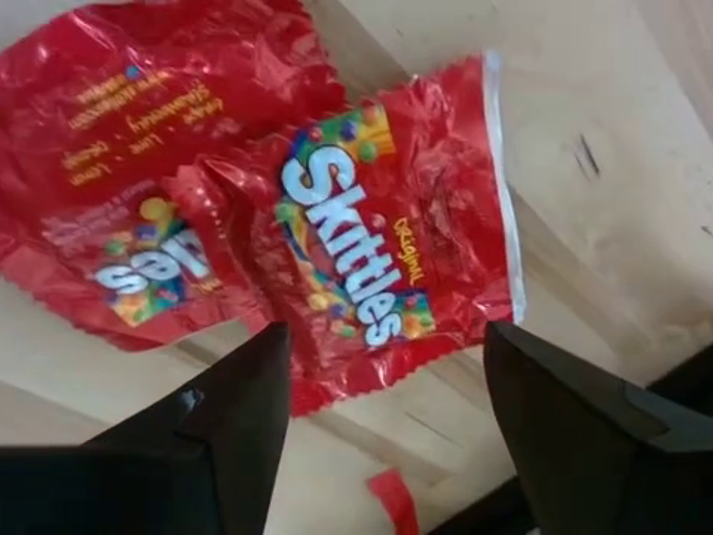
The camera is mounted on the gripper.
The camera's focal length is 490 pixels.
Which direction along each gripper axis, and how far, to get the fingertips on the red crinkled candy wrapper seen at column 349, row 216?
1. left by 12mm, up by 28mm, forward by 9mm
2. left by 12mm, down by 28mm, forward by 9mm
1
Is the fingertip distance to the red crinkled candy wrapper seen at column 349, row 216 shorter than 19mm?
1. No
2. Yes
1
